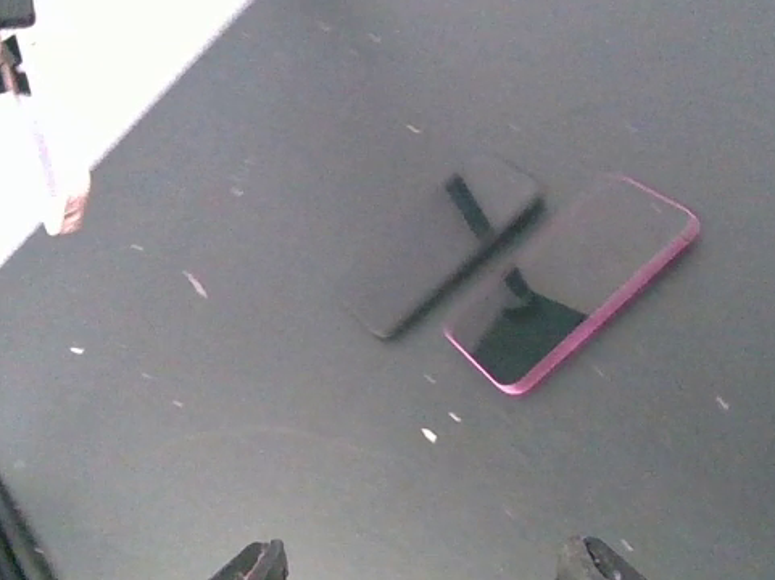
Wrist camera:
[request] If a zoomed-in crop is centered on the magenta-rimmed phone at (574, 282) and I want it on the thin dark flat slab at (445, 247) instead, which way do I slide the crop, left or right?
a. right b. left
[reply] b.
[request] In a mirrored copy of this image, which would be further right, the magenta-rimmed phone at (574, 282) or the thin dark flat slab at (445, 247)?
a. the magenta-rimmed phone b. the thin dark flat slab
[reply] b.
